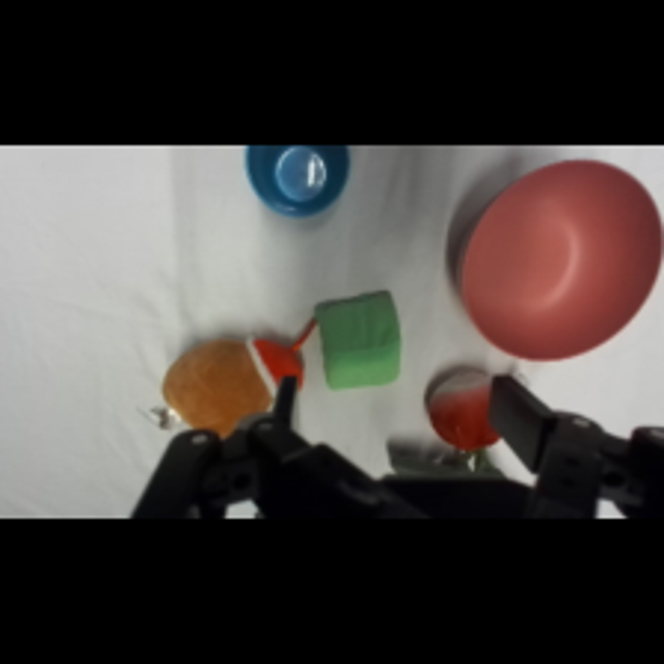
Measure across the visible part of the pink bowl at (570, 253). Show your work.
Real size ≈ 17.0 cm
Edges: (499, 197), (625, 322)
Apparent size = √((625 − 499)² + (322 − 197)²) = 177 px
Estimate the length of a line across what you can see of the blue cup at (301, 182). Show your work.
Real size ≈ 8.4 cm
Edges: (253, 182), (345, 182)
Apparent size = 345 − 253 = 92 px
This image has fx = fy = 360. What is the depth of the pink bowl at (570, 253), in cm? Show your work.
Depth = focal length × real size ÷ apparent size = 360 × 17.0 ÷ 177 = 34.6 cm
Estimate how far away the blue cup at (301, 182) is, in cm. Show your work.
Depth = focal length × real size ÷ apparent size = 360 × 8.4 ÷ 92 = 32.9 cm
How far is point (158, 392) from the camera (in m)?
0.410
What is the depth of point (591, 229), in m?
0.346
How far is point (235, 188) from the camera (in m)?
0.347
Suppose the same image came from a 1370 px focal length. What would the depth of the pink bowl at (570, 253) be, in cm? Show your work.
Depth = focal length × real size ÷ apparent size = 1370 × 17.0 ÷ 177 = 131.6 cm
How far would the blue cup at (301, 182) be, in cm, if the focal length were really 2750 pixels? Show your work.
Depth = focal length × real size ÷ apparent size = 2750 × 8.4 ÷ 92 = 251.1 cm
